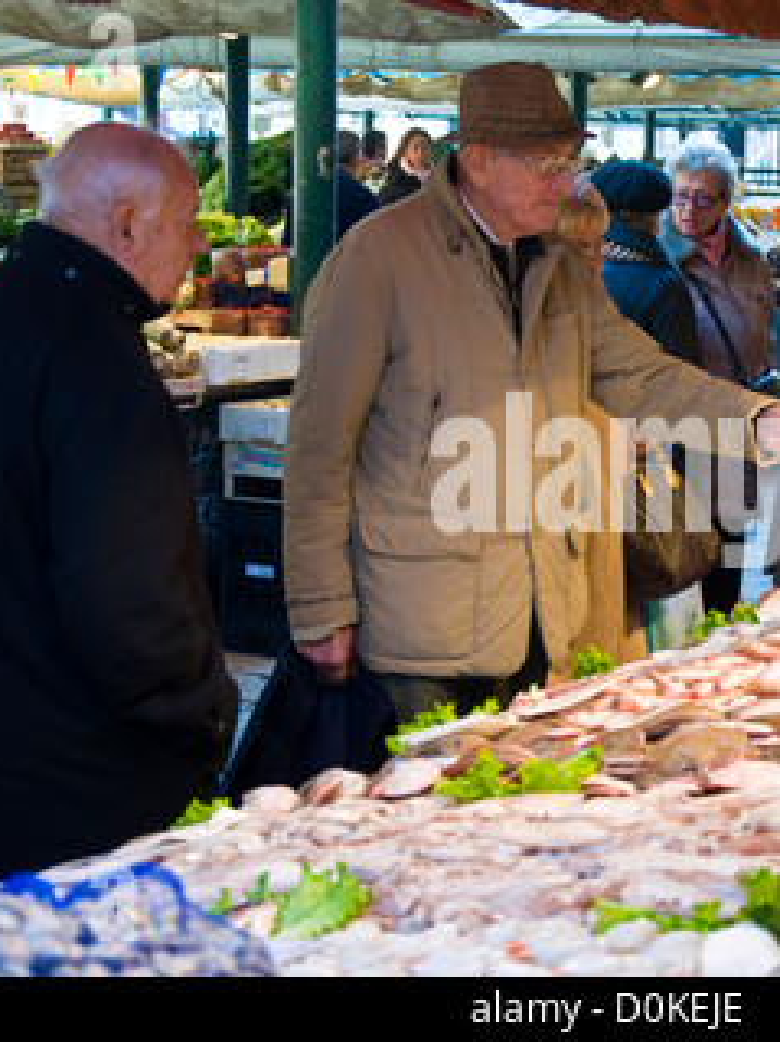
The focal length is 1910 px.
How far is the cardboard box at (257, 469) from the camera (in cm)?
693.0
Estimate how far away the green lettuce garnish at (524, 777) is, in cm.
281.2
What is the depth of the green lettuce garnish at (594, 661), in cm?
387.3
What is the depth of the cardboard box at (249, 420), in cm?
688.7
